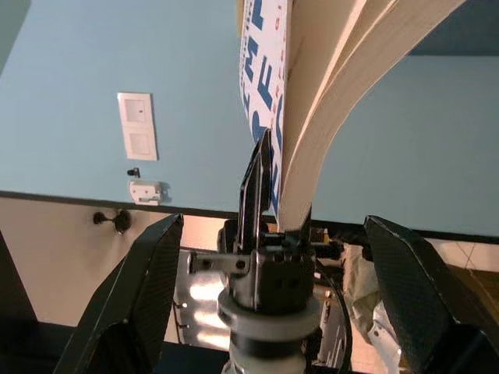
Operator: How far from the camera would you say the wall switch located at (x=136, y=107) is?
Robot: Somewhere near 74.1 centimetres.
Operator: How far from the camera would you say the book located at (x=345, y=66) is?
Robot: Somewhere near 9.5 centimetres.
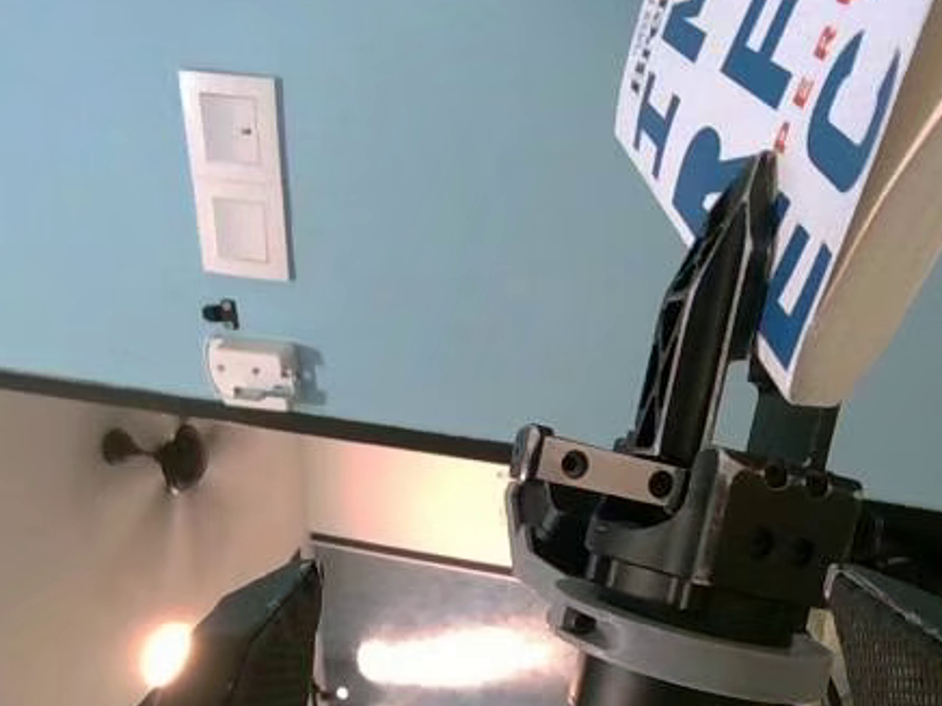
Operator: How far from the camera would you say the wall switch located at (x=256, y=372) is?
Robot: Somewhere near 80.6 centimetres.
